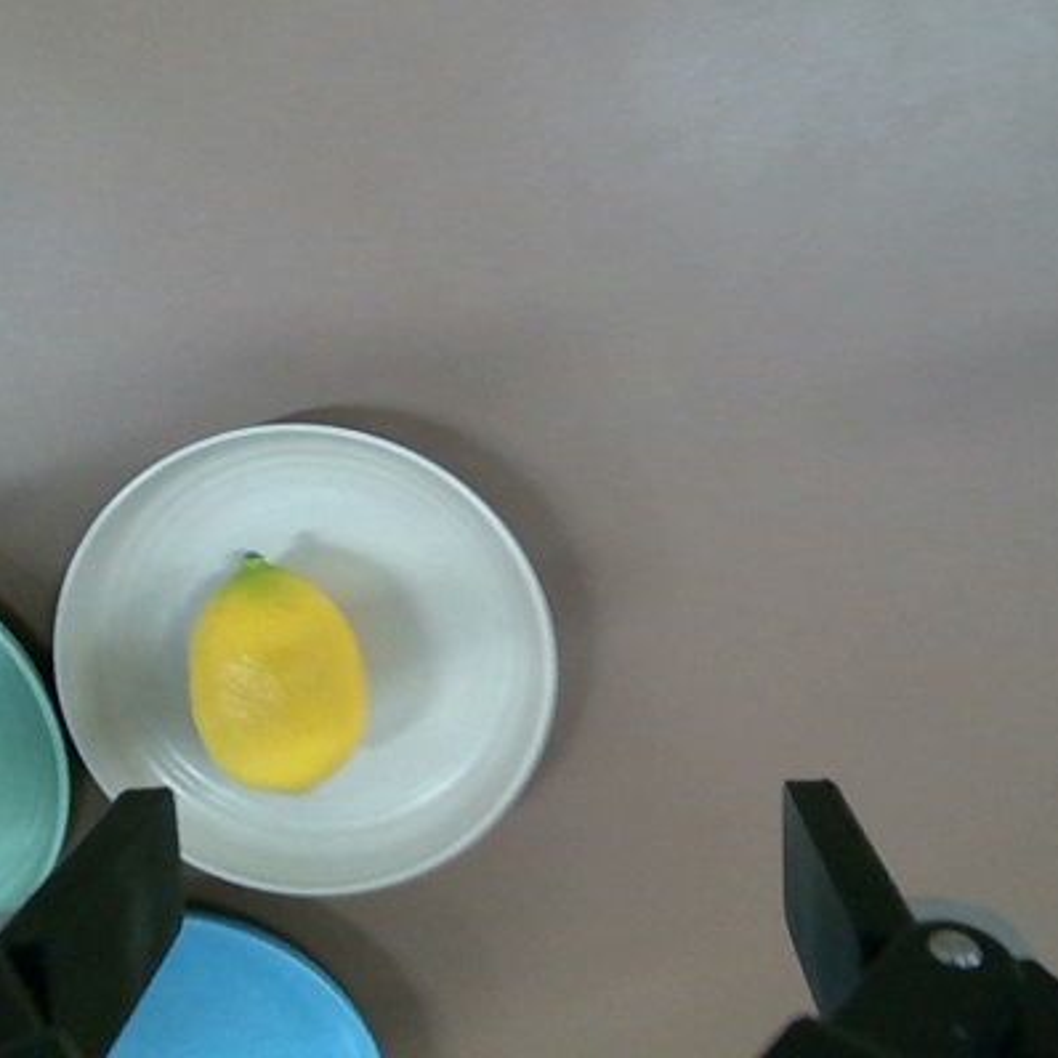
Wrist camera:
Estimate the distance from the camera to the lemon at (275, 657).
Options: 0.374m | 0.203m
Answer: 0.374m
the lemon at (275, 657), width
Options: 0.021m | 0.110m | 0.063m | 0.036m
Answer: 0.063m
